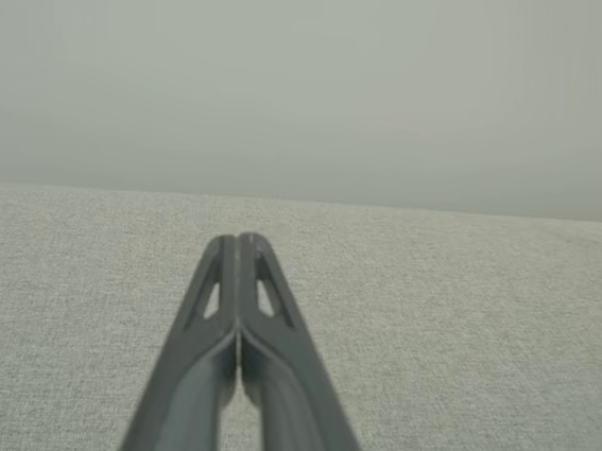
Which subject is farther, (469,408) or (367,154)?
(367,154)

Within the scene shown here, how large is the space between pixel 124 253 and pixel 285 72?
0.293 meters

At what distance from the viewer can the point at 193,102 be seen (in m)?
0.544

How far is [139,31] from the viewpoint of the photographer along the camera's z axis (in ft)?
1.624

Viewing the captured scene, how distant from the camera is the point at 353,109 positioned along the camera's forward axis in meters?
0.580

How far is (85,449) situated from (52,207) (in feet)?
0.709

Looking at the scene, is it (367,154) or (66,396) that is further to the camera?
(367,154)

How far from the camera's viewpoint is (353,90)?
56.8 centimetres

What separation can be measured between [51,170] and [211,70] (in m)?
0.216

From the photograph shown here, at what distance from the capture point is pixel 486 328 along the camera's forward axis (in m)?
0.341

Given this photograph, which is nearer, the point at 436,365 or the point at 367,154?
the point at 436,365

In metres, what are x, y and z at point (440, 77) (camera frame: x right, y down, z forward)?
(0.146, -0.158, 0.577)

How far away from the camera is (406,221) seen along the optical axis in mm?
451

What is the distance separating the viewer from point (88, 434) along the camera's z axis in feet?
0.722

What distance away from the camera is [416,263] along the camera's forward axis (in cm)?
39.1

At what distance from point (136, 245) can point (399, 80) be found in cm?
35.5

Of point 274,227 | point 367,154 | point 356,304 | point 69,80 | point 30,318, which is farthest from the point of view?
point 367,154

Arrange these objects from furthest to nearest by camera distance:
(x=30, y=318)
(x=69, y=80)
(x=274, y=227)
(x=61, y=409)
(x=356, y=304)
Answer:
(x=69, y=80)
(x=274, y=227)
(x=356, y=304)
(x=30, y=318)
(x=61, y=409)

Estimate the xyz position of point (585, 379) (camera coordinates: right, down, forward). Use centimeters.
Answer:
(15.9, 8.7, 31.9)

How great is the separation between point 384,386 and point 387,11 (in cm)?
39.2

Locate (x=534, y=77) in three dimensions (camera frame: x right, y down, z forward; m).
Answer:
(0.249, -0.160, 0.596)

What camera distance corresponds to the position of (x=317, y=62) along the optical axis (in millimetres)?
545

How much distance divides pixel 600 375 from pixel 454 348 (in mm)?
84
